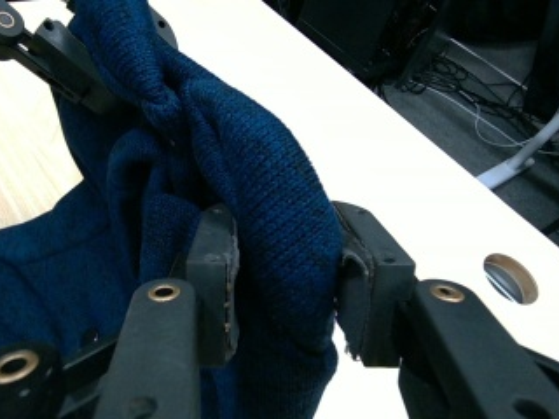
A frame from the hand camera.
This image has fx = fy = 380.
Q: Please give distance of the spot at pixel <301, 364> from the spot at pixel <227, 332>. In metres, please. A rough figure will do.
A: roughly 0.02 metres
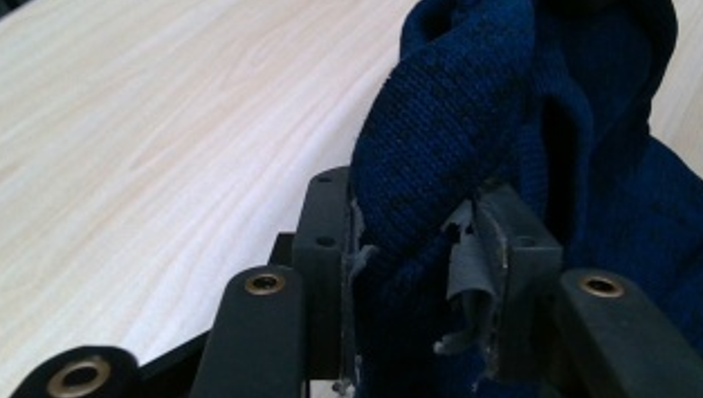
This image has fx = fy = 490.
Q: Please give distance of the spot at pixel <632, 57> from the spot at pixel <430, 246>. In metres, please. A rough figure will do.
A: roughly 0.12 metres
